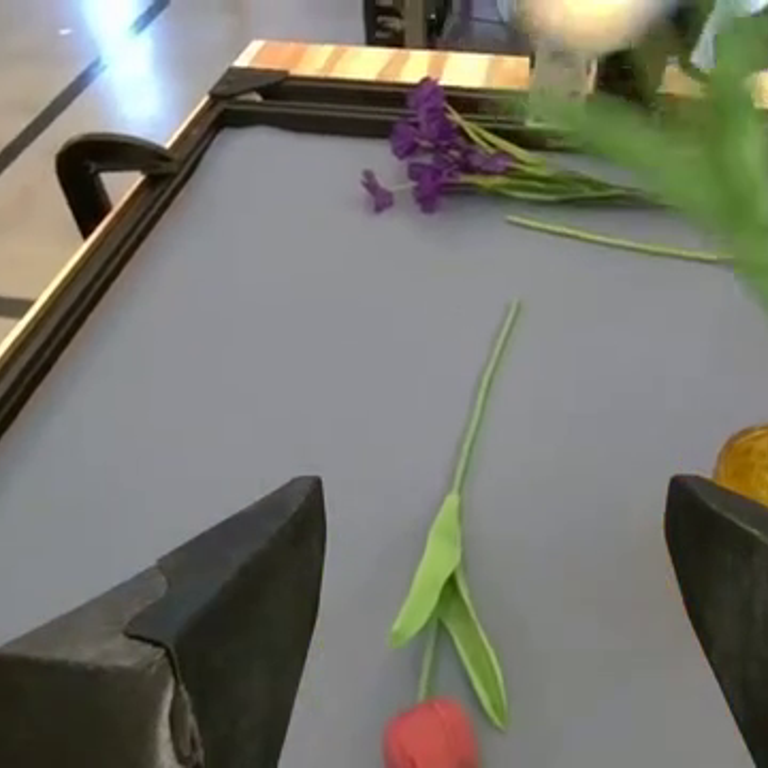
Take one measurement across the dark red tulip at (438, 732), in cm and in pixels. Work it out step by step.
Physical size ≈ 3.6 cm
Edge pixels: (385, 732), (474, 732)
Size in pixels = 474 - 385 = 89 px
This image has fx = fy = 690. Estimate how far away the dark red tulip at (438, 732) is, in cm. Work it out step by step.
Depth = focal length · physical size / size in pixels = 690 · 3.6 / 89 = 27.9 cm
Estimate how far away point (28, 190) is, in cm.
210.1
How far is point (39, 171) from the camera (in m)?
2.174
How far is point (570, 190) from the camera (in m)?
0.556
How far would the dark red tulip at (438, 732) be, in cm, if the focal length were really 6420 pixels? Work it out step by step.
Depth = focal length · physical size / size in pixels = 6420 · 3.6 / 89 = 259.7 cm
